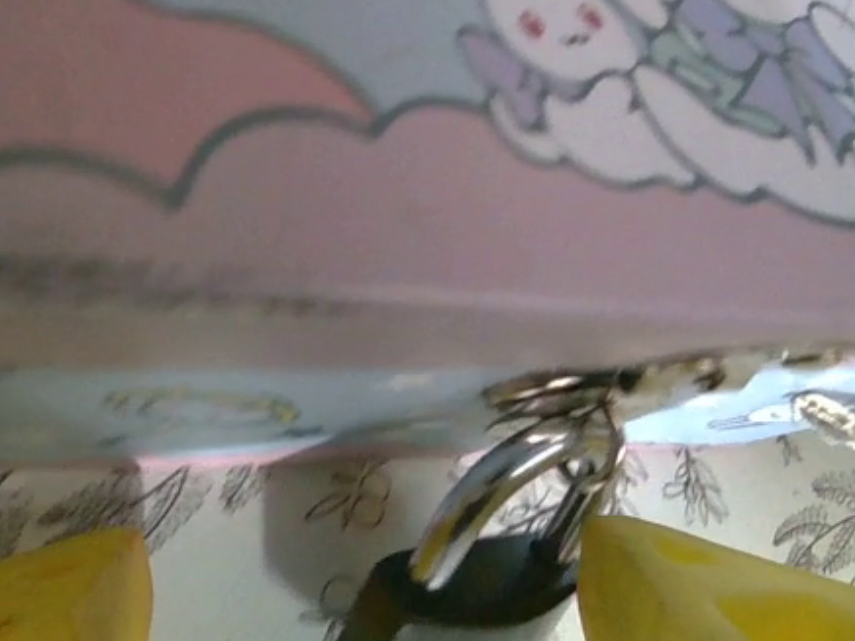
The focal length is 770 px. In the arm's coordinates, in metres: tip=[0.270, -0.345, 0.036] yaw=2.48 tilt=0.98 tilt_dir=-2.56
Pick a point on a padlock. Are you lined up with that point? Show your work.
Padlock: at (485, 571)
Going straight down, the gripper lands at: (364, 560)
Offset right in the picture ~ 0.012 m
Offset up in the picture ~ -0.002 m
Picture right, in the arm's axes = (cos(yaw), sin(yaw)) = (cos(2.48), sin(2.48)) = (-0.789, 0.614)
Picture up, in the arm's axes = (-sin(yaw), cos(yaw)) = (-0.614, -0.789)
Move = offset right * picture right + offset up * picture up = 0.012 * (-0.789, 0.614) + (-0.002) * (-0.614, -0.789) = (-0.008, 0.009) m
Goal = tip + move = (0.270, -0.345) + (-0.008, 0.009) = (0.262, -0.336) m
Length of the move = sqrt((-0.008)**2 + 0.009**2) = 0.012 m
Lined up (within 0.02 m)? 0.012 < 0.02, so yes
